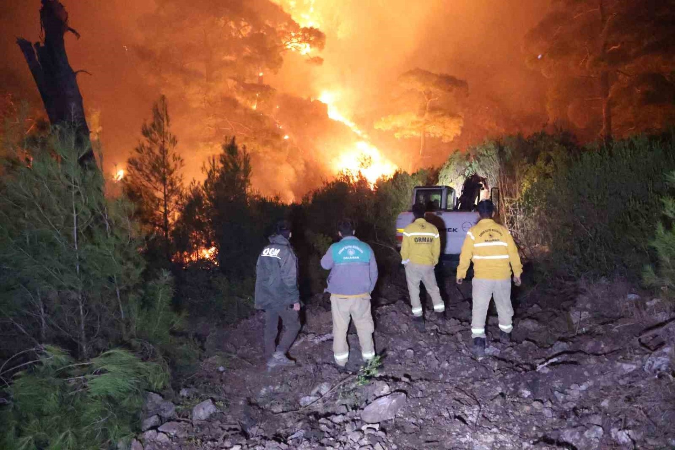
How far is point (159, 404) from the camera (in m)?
4.86
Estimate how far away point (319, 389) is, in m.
5.04
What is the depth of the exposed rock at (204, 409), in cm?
476.6
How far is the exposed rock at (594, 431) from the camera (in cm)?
364.1
